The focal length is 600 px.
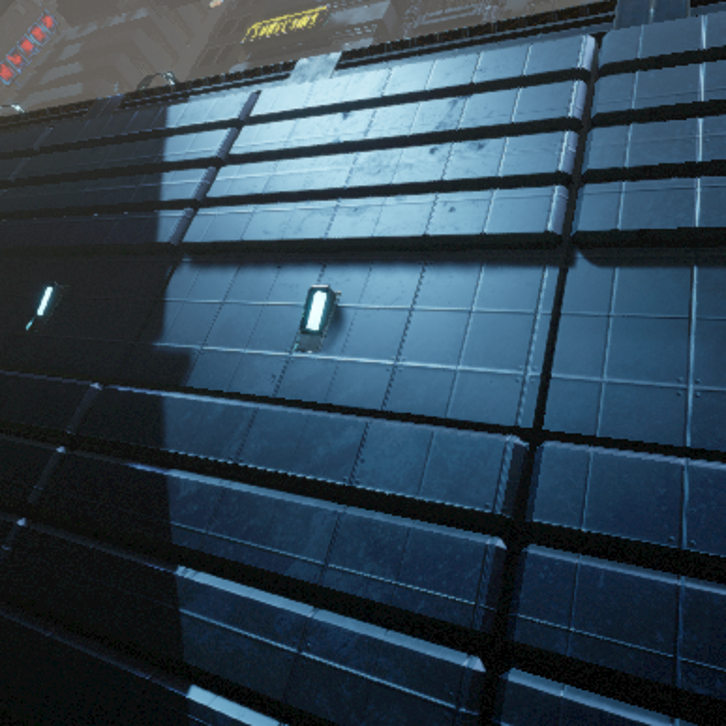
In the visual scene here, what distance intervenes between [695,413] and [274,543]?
13.7 ft

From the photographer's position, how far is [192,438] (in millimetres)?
7357

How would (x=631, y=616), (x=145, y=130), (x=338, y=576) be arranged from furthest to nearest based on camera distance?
(x=145, y=130) → (x=338, y=576) → (x=631, y=616)

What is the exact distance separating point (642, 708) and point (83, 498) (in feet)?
20.7

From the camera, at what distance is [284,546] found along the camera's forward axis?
243 inches

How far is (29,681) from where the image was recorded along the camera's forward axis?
264 inches

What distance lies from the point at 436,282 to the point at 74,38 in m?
57.8

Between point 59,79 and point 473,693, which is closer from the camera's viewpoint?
point 473,693

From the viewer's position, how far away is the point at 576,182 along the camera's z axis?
7223mm

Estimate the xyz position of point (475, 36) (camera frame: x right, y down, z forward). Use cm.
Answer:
(194, -563, 978)

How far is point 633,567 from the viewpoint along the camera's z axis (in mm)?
4838

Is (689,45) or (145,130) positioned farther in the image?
(145,130)

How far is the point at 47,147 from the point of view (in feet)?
43.5

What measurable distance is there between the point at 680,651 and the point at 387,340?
4086 mm

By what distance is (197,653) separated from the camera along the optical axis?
6028 millimetres

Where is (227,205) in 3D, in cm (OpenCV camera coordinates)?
(-216, -257, 960)

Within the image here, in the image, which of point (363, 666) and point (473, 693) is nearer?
point (473, 693)

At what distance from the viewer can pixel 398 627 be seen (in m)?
5.56

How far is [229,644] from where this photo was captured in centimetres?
593

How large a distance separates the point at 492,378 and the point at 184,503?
3.67 m

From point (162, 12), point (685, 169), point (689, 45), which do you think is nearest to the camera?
point (685, 169)

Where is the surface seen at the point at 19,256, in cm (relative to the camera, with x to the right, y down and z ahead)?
(-651, -209, 1164)

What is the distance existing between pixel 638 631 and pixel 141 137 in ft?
38.3
